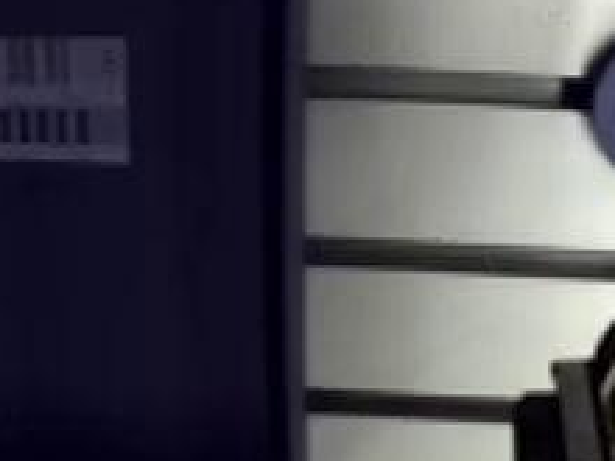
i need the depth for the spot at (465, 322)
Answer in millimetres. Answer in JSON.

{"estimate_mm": 310}

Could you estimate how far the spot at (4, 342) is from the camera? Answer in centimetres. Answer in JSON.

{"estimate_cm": 32.8}

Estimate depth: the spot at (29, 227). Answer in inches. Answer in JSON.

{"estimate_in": 12.3}

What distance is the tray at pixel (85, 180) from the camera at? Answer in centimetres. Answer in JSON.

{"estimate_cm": 30.3}

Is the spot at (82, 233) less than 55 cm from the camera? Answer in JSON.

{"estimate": true}

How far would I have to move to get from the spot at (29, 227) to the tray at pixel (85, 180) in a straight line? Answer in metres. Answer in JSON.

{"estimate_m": 0.024}

